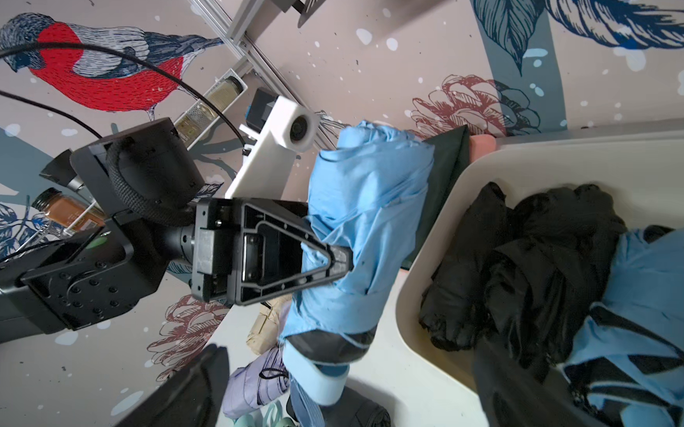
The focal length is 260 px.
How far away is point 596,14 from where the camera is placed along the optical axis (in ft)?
0.981

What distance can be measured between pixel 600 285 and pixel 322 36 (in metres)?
0.602

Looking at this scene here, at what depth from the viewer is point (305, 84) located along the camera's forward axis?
722mm

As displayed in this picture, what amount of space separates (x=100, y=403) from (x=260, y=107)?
816 mm

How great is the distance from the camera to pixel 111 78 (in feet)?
1.937

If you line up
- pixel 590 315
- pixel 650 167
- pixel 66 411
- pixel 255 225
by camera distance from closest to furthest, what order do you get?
pixel 255 225 < pixel 590 315 < pixel 650 167 < pixel 66 411

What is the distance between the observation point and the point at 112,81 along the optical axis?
592 mm

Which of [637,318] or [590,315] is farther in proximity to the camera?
[590,315]

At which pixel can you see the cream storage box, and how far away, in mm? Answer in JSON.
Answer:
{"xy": [570, 157], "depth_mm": 276}

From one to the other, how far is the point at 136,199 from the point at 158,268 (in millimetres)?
64

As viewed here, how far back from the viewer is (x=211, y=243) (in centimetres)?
16.9

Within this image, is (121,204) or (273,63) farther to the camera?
(273,63)

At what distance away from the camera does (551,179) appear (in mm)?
307

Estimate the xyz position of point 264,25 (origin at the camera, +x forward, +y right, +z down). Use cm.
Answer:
(63.6, -18.9, -43.1)

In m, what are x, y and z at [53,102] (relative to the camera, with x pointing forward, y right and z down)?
(0.550, -0.595, -0.216)

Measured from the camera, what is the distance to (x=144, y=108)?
628mm

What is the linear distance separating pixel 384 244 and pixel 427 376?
23.4cm

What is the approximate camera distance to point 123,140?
189 mm
